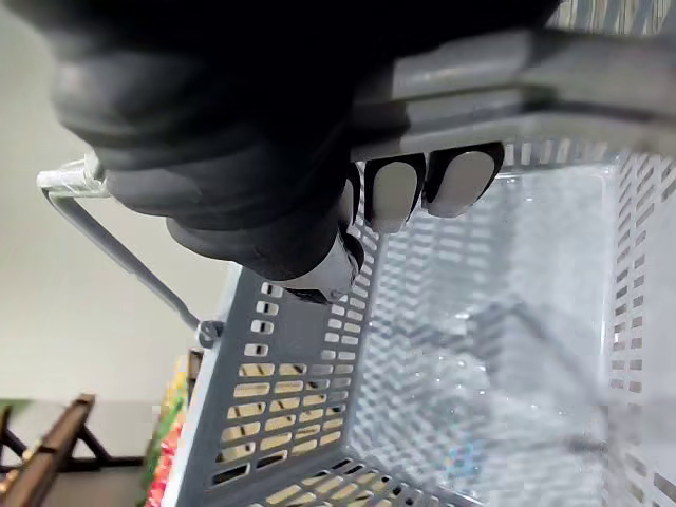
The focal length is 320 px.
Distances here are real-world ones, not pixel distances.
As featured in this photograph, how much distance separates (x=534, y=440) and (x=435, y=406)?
0.08 metres

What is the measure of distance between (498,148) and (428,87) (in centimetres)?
3.4

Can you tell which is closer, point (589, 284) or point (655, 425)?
point (655, 425)

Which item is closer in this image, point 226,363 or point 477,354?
point 226,363

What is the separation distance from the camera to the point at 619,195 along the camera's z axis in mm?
252

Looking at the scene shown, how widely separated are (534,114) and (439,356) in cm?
27.4

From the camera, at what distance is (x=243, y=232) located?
0.234 feet

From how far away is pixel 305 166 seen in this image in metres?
0.06

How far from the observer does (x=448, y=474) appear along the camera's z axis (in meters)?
0.28

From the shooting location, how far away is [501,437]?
0.27 meters

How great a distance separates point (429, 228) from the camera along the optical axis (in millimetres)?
339

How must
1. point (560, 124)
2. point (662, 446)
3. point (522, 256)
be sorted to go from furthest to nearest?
point (522, 256) → point (662, 446) → point (560, 124)

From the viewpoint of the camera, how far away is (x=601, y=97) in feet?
0.20

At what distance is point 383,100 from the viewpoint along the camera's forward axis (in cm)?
6.8

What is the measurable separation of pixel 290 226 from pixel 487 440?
29.4 centimetres

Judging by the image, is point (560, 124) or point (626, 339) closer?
point (560, 124)

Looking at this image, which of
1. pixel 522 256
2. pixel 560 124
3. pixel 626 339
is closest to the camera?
pixel 560 124

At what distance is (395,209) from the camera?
10.5cm

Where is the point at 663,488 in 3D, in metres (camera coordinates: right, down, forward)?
(0.168, 0.113, 0.153)

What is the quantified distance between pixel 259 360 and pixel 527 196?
274 mm

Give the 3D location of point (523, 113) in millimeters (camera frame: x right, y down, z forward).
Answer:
(41, -32, 68)

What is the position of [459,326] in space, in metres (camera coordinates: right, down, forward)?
(0.123, 0.059, 0.302)

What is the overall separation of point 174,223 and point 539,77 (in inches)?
3.16
